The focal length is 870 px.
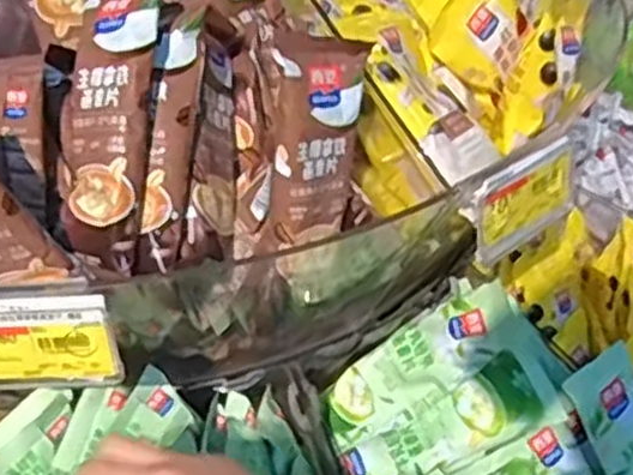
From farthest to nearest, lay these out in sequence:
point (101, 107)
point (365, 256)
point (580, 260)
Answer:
point (580, 260)
point (365, 256)
point (101, 107)

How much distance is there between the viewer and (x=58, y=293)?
0.39 m

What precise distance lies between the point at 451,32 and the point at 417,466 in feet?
0.87

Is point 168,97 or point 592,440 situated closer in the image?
point 168,97

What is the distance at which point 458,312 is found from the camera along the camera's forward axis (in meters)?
0.55

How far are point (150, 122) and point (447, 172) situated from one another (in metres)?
0.17

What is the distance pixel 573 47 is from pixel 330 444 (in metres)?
0.28

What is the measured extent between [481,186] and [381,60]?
9.9 centimetres

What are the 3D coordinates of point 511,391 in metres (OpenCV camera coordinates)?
(0.122, 0.097, 0.545)

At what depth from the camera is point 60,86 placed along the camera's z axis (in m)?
0.44

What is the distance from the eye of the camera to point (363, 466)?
21.47 inches

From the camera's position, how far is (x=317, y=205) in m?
0.46

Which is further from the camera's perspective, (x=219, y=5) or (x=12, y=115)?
(x=219, y=5)

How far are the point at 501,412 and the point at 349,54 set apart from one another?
24.0cm

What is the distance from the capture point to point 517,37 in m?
0.54

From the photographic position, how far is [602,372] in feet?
1.82

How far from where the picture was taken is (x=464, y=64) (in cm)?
53.4

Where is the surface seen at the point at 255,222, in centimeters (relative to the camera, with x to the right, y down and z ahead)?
(-3.4, -0.8, 48.1)

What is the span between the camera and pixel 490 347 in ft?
1.71

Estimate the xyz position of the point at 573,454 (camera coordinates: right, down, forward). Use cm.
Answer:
(16.6, 14.0, 56.2)

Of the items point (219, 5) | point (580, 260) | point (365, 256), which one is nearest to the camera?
point (219, 5)

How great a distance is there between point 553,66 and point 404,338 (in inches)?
7.47

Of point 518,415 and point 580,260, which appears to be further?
point 580,260
